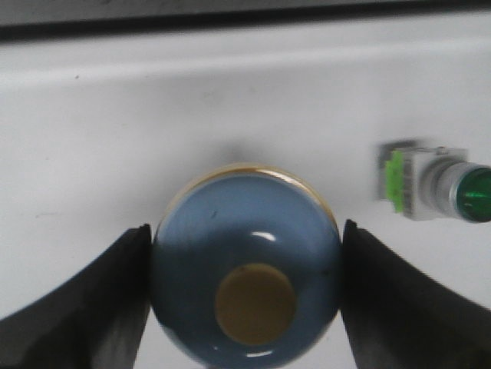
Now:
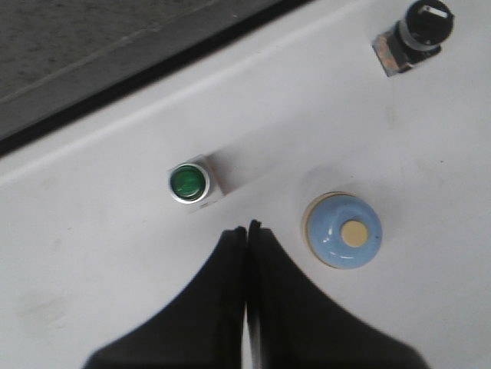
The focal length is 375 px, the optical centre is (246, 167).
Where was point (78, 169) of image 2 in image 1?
[252, 96]
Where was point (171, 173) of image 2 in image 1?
[462, 169]
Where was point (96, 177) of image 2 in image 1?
[271, 114]
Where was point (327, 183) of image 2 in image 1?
out of view
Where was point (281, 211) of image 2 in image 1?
[464, 236]
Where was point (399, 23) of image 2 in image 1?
out of view
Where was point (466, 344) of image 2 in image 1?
out of view
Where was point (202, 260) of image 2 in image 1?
hidden
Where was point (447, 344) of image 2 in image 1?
out of view
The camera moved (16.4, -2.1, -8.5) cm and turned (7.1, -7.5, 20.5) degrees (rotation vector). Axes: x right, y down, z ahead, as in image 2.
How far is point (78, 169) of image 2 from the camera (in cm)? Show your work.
Match in image 1: (252, 96)
Lens distortion: small
Without the rotation = (252, 96) rotated by (-7.1, 7.5, -20.5) degrees = (283, 136)
Disparity in x = 283 - 78 = 205 px
Pixels from centre = 283 - 246 = 37 px
Depth = (focal length · move right - pixels from centre · move ahead) / disparity = (375 · 16.4 - 37 · (-8.5)) / 205 = (6150 - (-314.5)) / 205 = 6464.5 / 205 = 31.5 cm
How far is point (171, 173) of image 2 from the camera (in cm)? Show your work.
Match in image 1: (462, 169)
Lens distortion: small
Without the rotation = (462, 169) rotated by (-7.1, 7.5, -20.5) degrees = (525, 125)
Disparity in x = 525 - 171 = 354 px
Pixels from centre = 525 - 246 = 279 px
Depth = (focal length · move right - pixels from centre · move ahead) / disparity = (375 · 16.4 - 279 · (-8.5)) / 354 = (6150 - (-2371.5)) / 354 = 8521.5 / 354 = 24.1 cm
